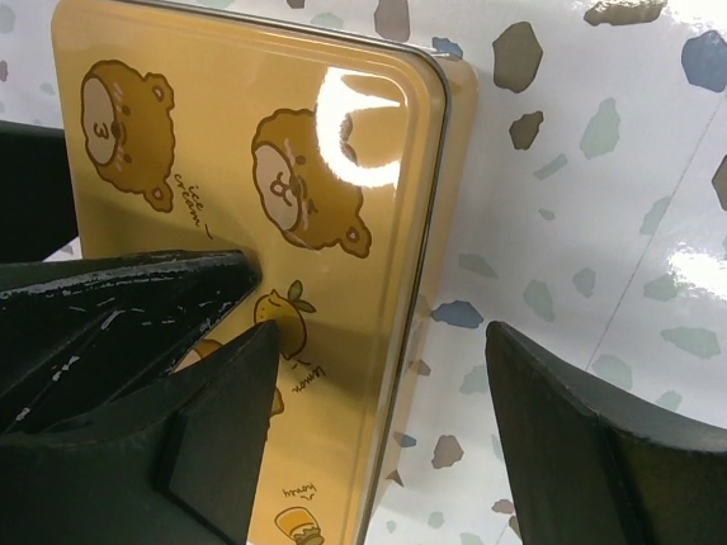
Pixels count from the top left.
### From the camera, how far is pixel (171, 261)?
~13 cm

### Say the depth of pixel (636, 393).
~17 cm

### Estimate how far from the lens pixel (520, 501) is.
~11 cm

### the camera and pixel (83, 103) less than 30 cm apart?
Yes

### depth from camera for pixel (197, 532)
~9 cm

